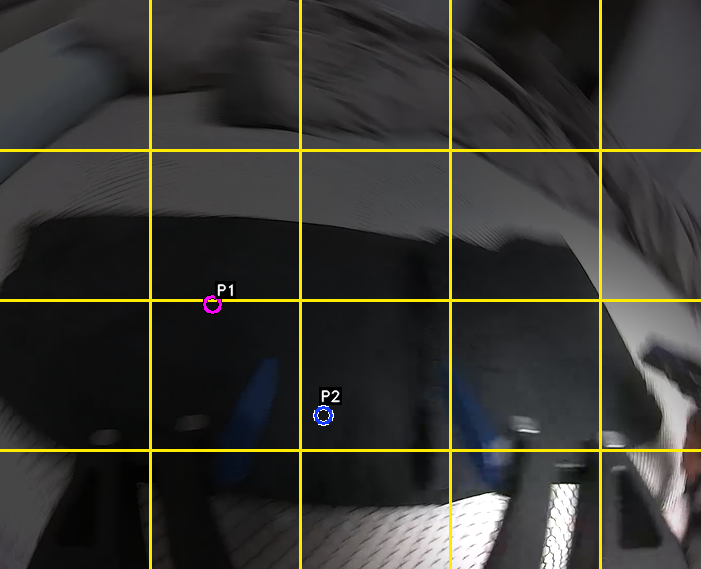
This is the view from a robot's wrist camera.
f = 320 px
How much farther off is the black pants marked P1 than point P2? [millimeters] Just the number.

25

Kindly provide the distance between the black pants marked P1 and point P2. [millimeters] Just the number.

97

